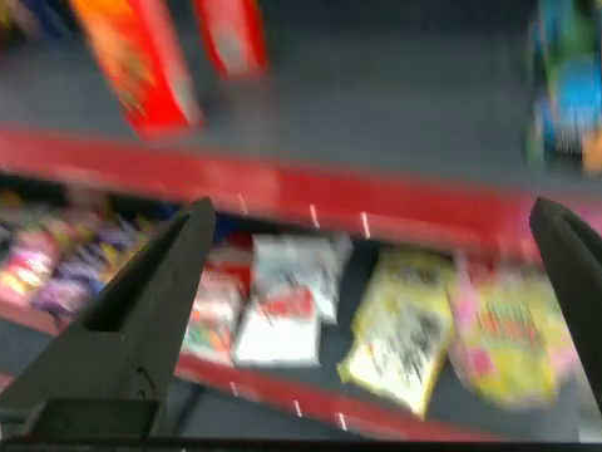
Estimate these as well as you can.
Relative to the camera, the spot at (x=385, y=371) sits at a depth of 60.2 cm.
The distance of the spot at (x=21, y=45) from the spot at (x=272, y=201) is about 59.0 cm.
The 3D distance between the spot at (x=477, y=201) and the spot at (x=385, y=371) comes to 41.1 cm.
The spot at (x=477, y=201) and the spot at (x=21, y=45) differ in depth, and the closer of them is the spot at (x=477, y=201).
The 3D distance between the spot at (x=502, y=234) and the spot at (x=493, y=38) comes to 31.8 cm.
